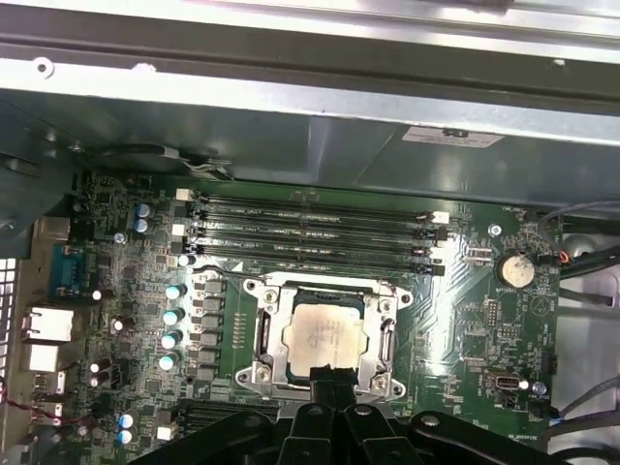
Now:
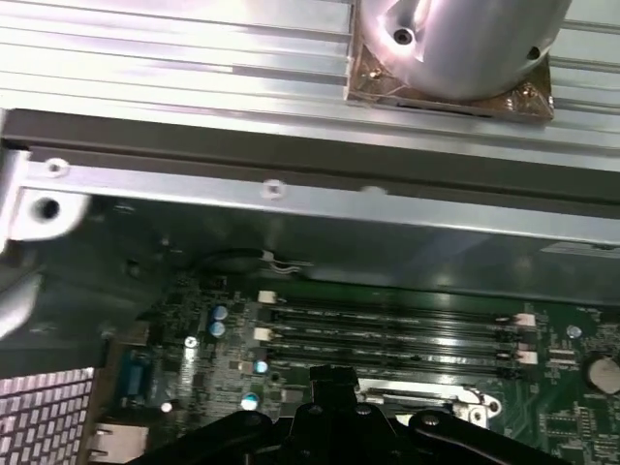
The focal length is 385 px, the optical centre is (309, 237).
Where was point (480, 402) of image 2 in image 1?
[392, 294]
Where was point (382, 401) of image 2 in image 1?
[296, 292]
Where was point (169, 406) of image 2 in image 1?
[98, 294]
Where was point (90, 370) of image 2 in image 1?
[11, 261]
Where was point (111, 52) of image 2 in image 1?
out of view
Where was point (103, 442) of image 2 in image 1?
[34, 322]
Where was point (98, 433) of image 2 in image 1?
[30, 315]
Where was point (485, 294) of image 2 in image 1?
[407, 192]
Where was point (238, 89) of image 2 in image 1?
out of view
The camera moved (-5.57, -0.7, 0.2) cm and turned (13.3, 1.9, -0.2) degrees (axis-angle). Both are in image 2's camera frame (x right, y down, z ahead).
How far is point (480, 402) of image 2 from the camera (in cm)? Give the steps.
Match in image 1: (392, 294)
Lens distortion: small
Without the rotation = (392, 294) rotated by (-13.3, -1.9, 0.2) degrees = (383, 390)
Shift in x = 383 − 480 = -97 px
Pixels from centre = 383 − 309 = 74 px
Depth = (focal length × move right − pixels from centre × move ahead) / shift = (385 × (-5.57) − 74 × 0.2) / (-97) = (-2144.45 − 14.8) / (-97) = -2159.25 / (-97) = 22.3 cm
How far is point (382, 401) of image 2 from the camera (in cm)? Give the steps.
Match in image 1: (296, 292)
Lens distortion: small
Without the rotation = (296, 292) rotated by (-13.3, -1.9, 0.2) degrees = (282, 388)
Shift in x = 282 − 382 = -100 px
Pixels from centre = 282 − 309 = -27 px
Depth = (focal length × move right − pixels from centre × move ahead) / shift = (385 × (-5.57) − (-27) × 0.2) / (-100) = (-2144.45 − (-5.4)) / (-100) = -2139.05 / (-100) = 21.4 cm
